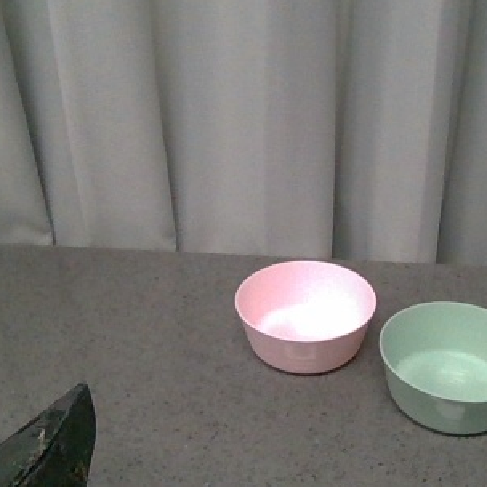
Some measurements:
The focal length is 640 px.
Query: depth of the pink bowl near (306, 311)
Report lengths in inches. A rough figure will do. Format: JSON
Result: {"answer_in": 24}
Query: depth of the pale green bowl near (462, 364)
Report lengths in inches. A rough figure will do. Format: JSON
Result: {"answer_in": 21}
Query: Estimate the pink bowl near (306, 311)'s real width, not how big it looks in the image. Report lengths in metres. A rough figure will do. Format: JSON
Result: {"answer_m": 0.11}
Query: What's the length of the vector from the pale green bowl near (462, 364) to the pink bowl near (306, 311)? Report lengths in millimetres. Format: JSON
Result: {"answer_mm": 150}
